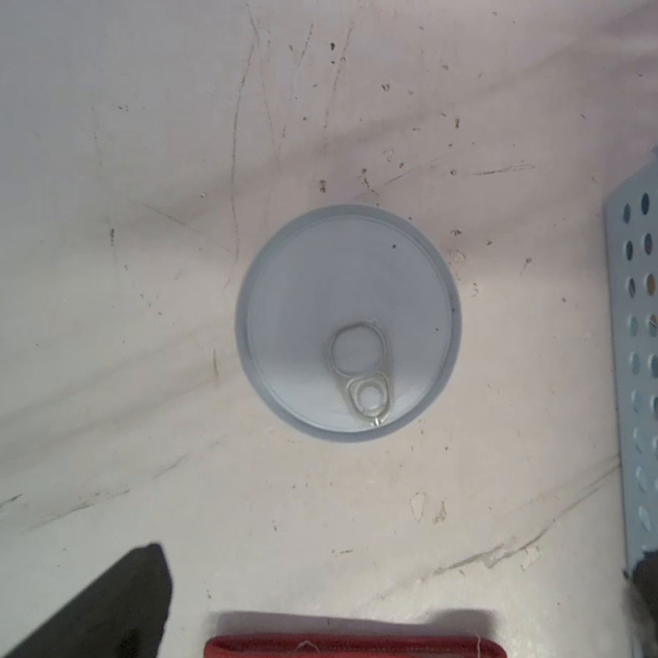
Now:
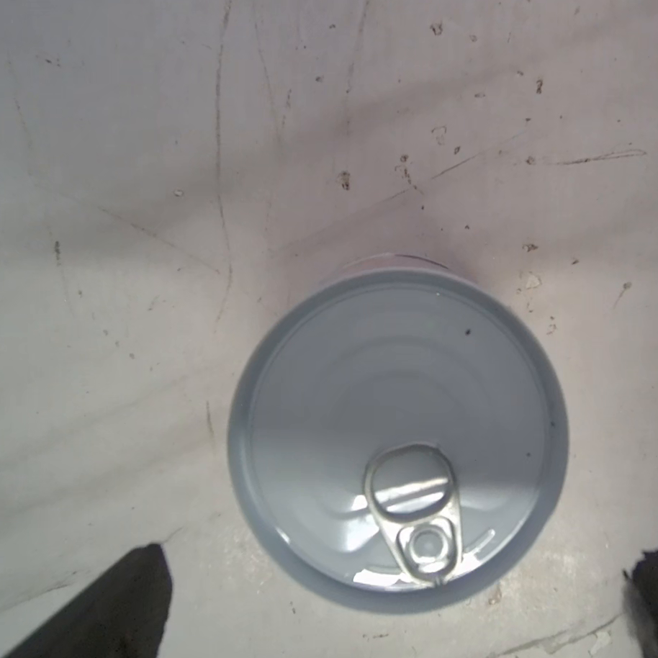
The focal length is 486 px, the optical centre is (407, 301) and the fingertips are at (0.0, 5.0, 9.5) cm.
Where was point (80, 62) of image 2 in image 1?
[141, 108]
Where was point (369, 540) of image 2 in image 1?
[330, 393]
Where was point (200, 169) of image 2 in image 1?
[219, 178]
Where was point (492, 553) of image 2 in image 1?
[415, 402]
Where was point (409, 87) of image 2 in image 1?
[367, 124]
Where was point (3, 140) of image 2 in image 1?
[81, 159]
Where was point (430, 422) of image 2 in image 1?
[369, 306]
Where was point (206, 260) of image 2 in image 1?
[220, 242]
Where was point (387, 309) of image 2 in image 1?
[341, 232]
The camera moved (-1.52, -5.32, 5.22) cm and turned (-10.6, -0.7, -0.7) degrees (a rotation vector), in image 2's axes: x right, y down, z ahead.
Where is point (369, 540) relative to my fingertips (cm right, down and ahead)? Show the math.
In image 1: (330, 393)
Lens distortion: small
Without the rotation = (330, 393) rotated by (10.6, 0.7, 0.7) degrees = (337, 301)
Shift in y = 301 − 540 = -239 px
Pixels from centre = 301 − 301 = 0 px
Depth = (focal length × move down − pixels from centre × move ahead) ÷ shift = (486 × (-5.32) − 0 × 5.22) ÷ (-239) = (-2585.52 − 0) ÷ (-239) = -2585.52 ÷ (-239) = 10.8 cm
Right of the camera ≈ -0.8 cm
Down from the camera ≈ 5.0 cm
Offset = (right, down, depth) − fingertips = (-0.8, 5.0, 10.8) − (0.0, 5.0, 9.5) = (-0.8, 0.0, 1.3) cm
Between the fingers? maybe
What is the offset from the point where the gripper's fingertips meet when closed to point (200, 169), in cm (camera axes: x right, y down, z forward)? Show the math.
In image 1: (219, 178)
Lens distortion: small
Without the rotation = (219, 178) rotated by (10.6, 0.7, 0.7) degrees = (215, 75)
Shift in y = 75 − 169 = -94 px
Pixels from centre = 75 − 301 = -226 px
Depth = (focal length × move down − pixels from centre × move ahead) ÷ shift = (486 × (-5.32) − (-226) × 5.22) ÷ (-94) = (-2585.52 − (-1179.72)) ÷ (-94) = -1405.8 ÷ (-94) = 15.0 cm
Right of the camera ≈ -6.4 cm
Down from the camera ≈ -3.8 cm
Offset = (right, down, depth) − fingertips = (-6.4, -3.8, 15.0) − (0.0, 5.0, 9.5) = (-6.4, -8.8, 5.5) cm
Between the fingers? no
